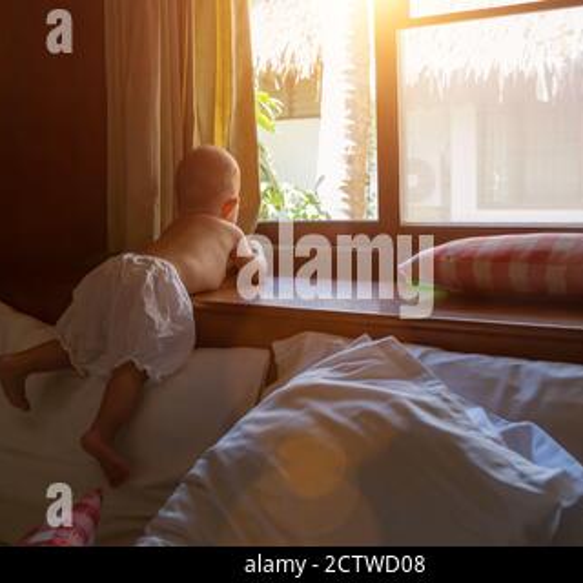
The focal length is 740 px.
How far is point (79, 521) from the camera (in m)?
0.93
